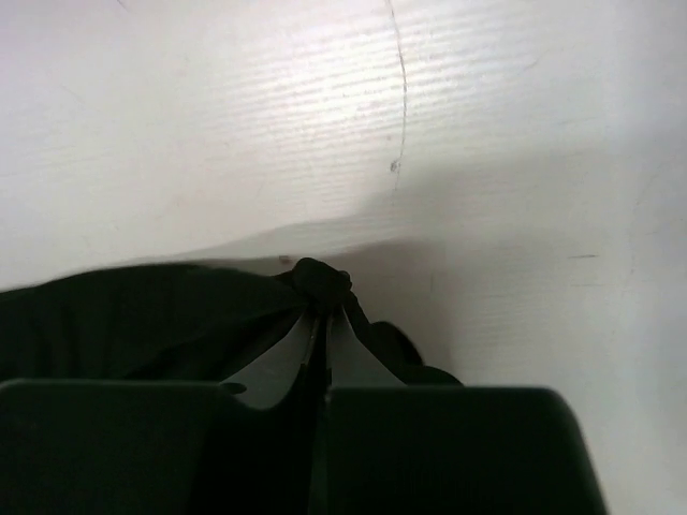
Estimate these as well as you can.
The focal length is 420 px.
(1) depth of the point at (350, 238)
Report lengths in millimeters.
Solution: Around 207 millimeters.
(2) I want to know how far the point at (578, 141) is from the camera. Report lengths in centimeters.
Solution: Close to 17.6 centimeters.
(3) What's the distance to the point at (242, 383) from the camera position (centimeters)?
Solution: I'd estimate 7.8 centimeters.
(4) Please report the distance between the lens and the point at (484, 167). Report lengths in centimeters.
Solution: It's 18.6 centimeters away.
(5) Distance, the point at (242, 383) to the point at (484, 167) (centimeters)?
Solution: Best guess: 15.0 centimeters.
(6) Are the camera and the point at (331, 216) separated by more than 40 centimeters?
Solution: No.
